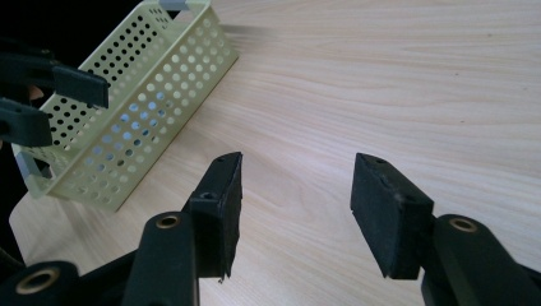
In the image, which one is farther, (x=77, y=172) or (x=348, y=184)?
(x=77, y=172)

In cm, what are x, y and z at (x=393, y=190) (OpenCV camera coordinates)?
(2.9, 0.9, 6.6)

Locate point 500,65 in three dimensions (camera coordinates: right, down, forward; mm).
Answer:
(183, -69, 218)

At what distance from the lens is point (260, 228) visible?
243 millimetres

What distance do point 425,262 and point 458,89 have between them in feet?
0.695

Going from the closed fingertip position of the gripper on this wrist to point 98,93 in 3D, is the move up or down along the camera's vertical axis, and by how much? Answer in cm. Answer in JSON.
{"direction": "up", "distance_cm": 5.3}

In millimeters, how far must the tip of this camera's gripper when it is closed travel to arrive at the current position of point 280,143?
170

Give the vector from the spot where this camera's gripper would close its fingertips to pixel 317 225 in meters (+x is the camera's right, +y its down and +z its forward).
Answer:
(0.029, 0.051, 0.109)

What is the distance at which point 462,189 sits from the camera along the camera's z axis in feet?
0.617

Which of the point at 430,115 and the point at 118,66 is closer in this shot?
the point at 430,115

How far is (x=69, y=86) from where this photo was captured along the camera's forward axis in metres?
0.215

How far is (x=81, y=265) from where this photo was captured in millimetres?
323

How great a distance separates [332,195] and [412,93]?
0.115m

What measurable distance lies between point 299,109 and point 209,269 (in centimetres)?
23.8

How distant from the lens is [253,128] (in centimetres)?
31.1

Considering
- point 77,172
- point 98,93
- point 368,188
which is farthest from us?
point 77,172

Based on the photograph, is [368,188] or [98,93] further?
[98,93]

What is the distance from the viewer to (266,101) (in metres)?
0.324

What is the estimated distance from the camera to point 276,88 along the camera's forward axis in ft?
1.073

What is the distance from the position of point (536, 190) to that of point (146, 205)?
1.148 ft

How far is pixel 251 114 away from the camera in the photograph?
1.060 ft

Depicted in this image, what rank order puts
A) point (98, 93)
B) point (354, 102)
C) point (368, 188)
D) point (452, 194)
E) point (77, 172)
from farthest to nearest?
point (77, 172)
point (354, 102)
point (98, 93)
point (452, 194)
point (368, 188)

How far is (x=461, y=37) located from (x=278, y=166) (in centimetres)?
20.2

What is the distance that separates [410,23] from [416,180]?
6.95 inches

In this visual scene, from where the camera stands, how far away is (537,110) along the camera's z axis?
0.191 metres

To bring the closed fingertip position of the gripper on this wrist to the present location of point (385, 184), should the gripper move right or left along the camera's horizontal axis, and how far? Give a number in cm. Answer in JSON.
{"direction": "right", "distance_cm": 2.0}

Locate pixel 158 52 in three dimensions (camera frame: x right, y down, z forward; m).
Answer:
(-0.201, -0.181, 0.499)
